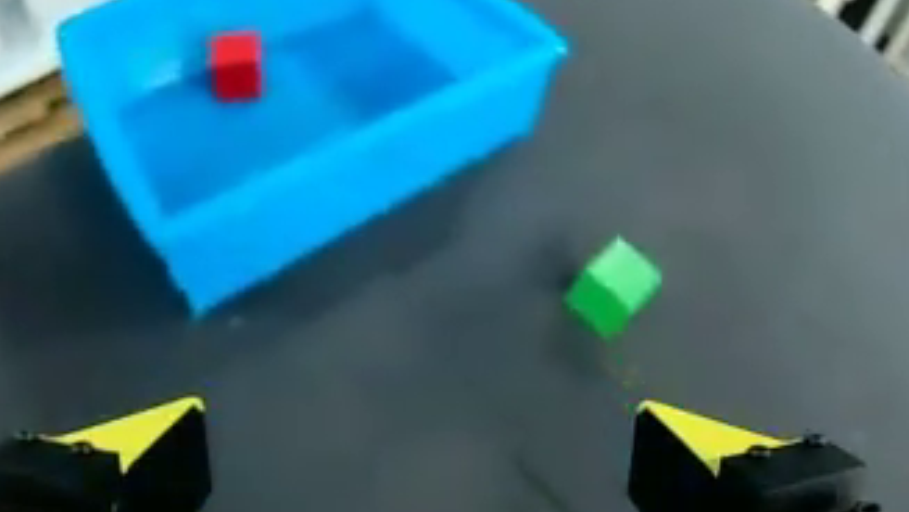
Starting at the red cube at [237, 62] and applying the offset to the green cube at [621, 279] twice, on which side of the green cube at [621, 279] do you land, left or right?
Options: right | left
right
If the red cube at [237, 62] shifted slightly right in the frame, would the horizontal distance between the red cube at [237, 62] and the green cube at [621, 279] shrink?
Options: yes | no
yes
If a short strip of tape had to go all the way around its width, which is it more likely to reach around, the blue plastic box at [404, 68] or the green cube at [621, 279]?
Options: the green cube | the blue plastic box
the green cube
